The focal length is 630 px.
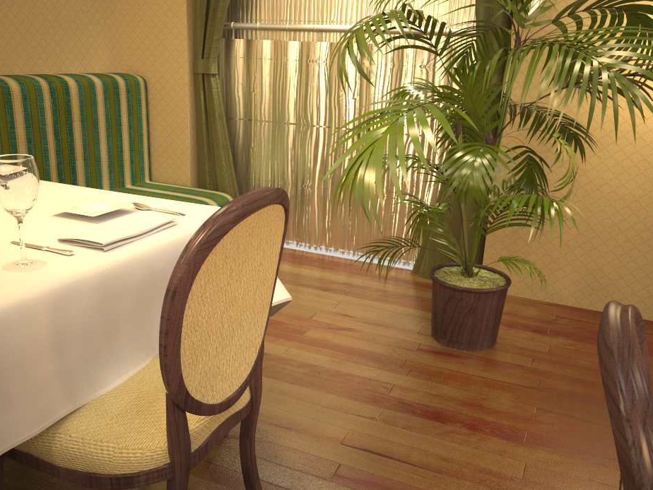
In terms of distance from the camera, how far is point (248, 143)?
396 centimetres

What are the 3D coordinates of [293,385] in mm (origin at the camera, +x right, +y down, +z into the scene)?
(-124, 528, 2365)

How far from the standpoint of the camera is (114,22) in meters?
3.82

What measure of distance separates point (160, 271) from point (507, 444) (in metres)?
1.29

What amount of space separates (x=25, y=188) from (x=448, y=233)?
1.90m

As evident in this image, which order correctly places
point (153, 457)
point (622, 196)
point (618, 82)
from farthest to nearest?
point (622, 196) > point (618, 82) > point (153, 457)

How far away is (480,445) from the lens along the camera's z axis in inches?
80.7

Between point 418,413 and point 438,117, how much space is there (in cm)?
103

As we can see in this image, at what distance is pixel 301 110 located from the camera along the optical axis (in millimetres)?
3768

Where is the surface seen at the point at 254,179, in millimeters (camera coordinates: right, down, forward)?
(-463, -420, 4002)

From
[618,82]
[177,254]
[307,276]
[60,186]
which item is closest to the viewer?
[177,254]

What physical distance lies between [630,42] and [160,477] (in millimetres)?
2229

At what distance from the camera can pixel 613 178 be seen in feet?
9.89

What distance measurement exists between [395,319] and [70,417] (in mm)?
1914

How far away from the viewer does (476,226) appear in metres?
2.53

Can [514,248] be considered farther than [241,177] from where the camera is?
No

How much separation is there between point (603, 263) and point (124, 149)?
277 centimetres

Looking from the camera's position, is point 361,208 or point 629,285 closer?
point 629,285

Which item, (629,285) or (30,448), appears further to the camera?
(629,285)

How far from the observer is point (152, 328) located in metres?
1.50

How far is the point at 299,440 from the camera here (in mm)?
2028

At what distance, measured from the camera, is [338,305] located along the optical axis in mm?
3126

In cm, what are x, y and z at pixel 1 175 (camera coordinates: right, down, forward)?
(-63, -14, 120)
